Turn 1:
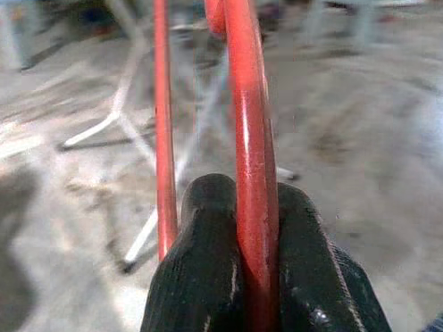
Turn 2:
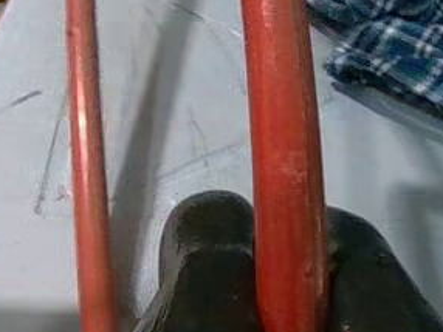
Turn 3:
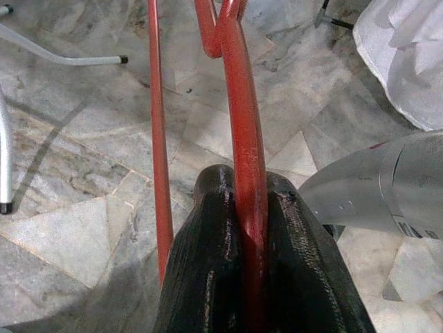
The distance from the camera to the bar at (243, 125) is 0.07 m.
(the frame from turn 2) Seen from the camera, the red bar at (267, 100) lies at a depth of 0.07 m.
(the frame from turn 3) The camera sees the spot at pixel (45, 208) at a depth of 0.76 m.
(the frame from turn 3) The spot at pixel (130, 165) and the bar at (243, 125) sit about 0.81 m from each other.
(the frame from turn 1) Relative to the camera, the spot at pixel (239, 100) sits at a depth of 0.07 m.
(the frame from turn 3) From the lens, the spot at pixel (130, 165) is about 0.83 m away.
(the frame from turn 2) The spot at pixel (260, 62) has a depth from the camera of 0.08 m.
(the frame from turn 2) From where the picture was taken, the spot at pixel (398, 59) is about 0.22 m away.
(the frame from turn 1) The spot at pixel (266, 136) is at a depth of 0.07 m.
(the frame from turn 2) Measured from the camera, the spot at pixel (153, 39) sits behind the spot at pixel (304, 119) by 0.16 m.
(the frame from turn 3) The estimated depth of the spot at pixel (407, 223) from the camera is 0.25 m.
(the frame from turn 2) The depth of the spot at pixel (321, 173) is 0.07 m.
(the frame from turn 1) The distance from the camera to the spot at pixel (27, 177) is 1.13 m.
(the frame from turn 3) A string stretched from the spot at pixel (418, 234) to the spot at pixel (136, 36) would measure 1.07 m.
